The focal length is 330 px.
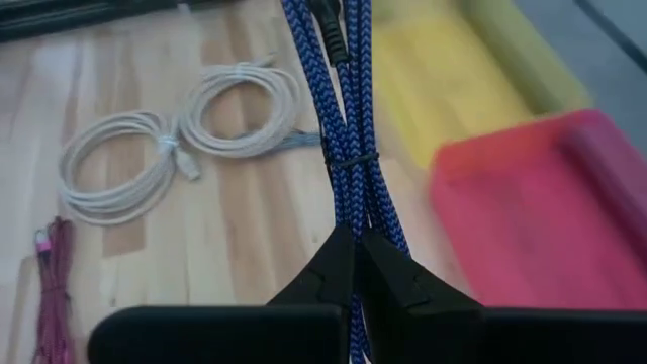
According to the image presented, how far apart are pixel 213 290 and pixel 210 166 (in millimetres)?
147

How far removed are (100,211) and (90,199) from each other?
17 millimetres

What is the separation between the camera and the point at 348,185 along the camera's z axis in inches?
4.18

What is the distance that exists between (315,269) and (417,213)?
30.4 cm

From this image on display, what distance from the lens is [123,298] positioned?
0.333 metres

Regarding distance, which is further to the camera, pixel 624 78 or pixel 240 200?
pixel 624 78

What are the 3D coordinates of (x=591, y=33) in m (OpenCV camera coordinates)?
(1.339, -0.760, 1.653)

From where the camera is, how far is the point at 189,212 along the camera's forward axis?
373mm

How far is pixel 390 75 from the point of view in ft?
1.480

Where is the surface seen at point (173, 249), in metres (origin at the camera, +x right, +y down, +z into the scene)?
(-0.164, 0.069, 0.355)

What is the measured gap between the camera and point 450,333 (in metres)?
0.045

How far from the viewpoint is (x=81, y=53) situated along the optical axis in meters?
0.499

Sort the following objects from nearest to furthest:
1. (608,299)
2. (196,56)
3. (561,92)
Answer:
(608,299)
(561,92)
(196,56)

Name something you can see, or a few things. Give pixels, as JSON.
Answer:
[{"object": "bundled blue cable", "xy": [344, 120]}]

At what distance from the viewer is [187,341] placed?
37 millimetres

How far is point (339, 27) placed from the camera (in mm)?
103

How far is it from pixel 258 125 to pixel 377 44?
212 mm

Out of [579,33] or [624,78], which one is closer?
[624,78]
